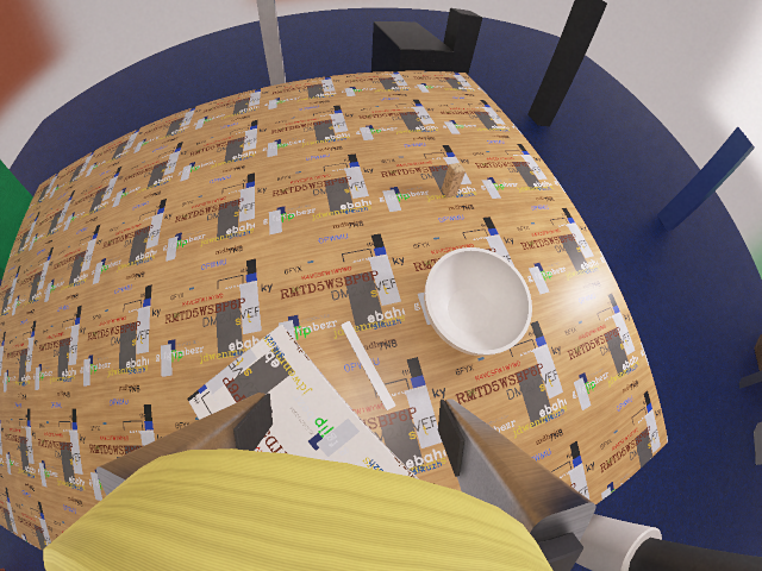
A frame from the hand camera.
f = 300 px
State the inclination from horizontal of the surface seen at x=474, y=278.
32 degrees
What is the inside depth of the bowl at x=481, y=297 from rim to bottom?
3.7cm
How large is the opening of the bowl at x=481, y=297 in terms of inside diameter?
10.8cm
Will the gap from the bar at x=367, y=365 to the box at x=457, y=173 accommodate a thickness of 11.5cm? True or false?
true
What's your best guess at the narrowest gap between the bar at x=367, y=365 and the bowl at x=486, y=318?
6.8cm
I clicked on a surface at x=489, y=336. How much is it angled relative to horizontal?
32 degrees
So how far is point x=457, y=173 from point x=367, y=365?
25.2cm
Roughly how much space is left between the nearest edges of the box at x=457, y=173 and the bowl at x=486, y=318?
10.5cm
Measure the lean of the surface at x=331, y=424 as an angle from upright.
90 degrees
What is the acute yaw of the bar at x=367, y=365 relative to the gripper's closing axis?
61 degrees
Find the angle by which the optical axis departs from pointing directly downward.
25 degrees
